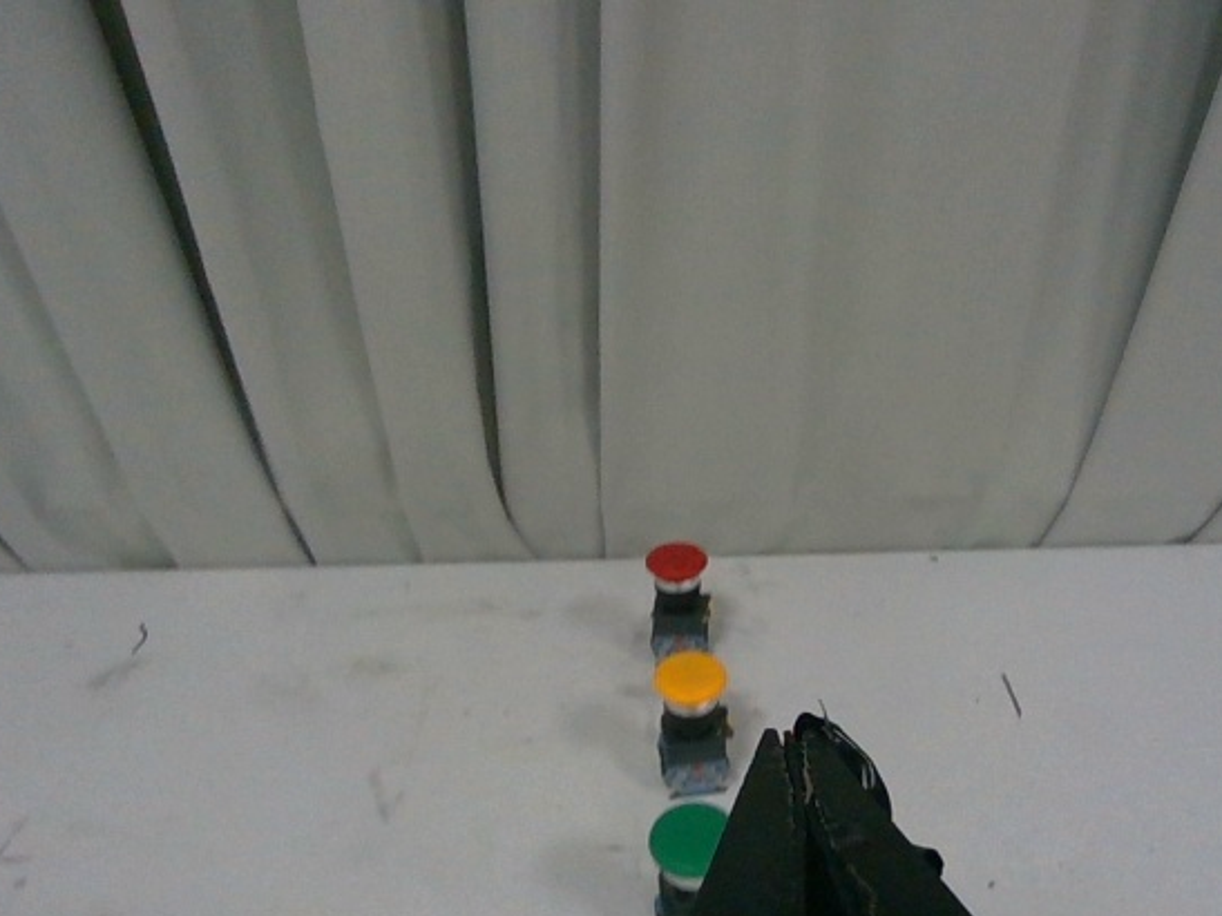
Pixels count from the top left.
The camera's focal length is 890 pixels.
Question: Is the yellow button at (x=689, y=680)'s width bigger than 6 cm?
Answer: nope

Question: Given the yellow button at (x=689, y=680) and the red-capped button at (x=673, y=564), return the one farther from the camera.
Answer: red-capped button

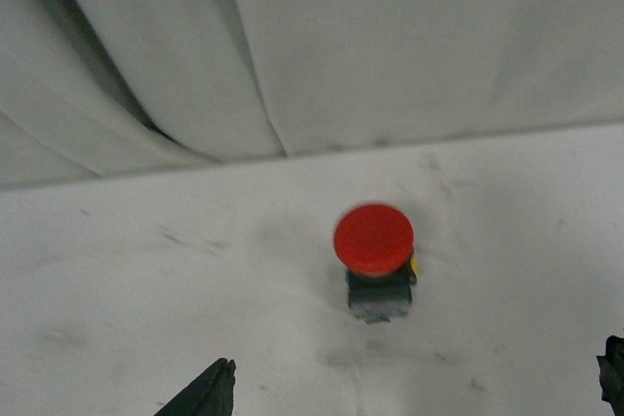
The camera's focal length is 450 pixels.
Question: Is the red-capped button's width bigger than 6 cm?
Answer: nope

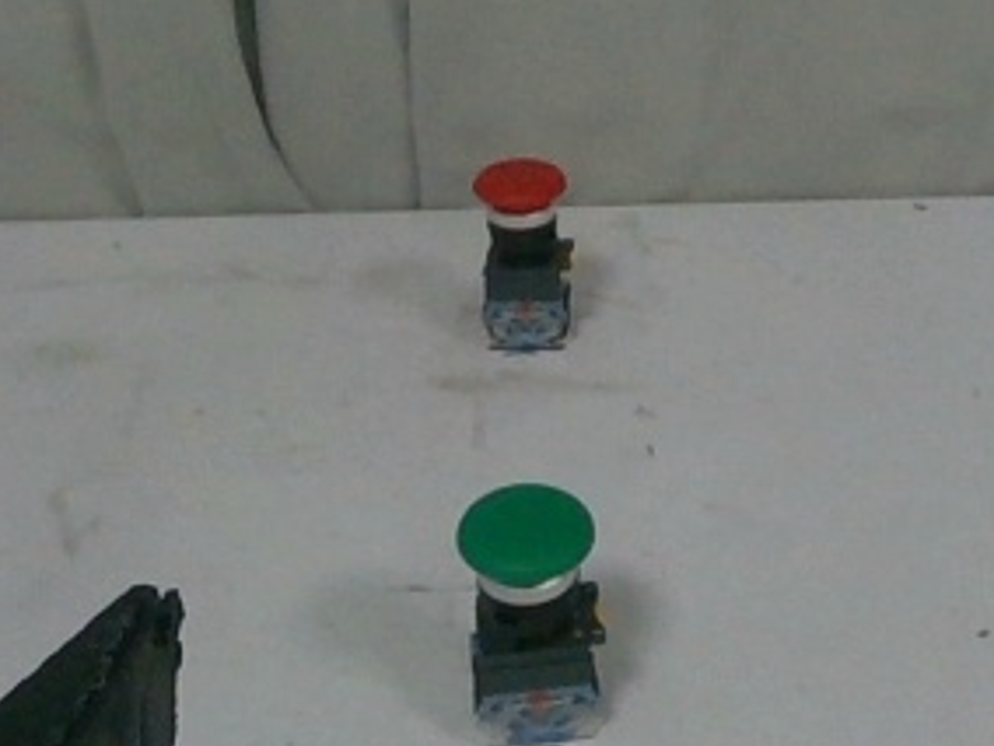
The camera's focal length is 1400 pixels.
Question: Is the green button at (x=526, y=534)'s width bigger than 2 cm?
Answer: yep

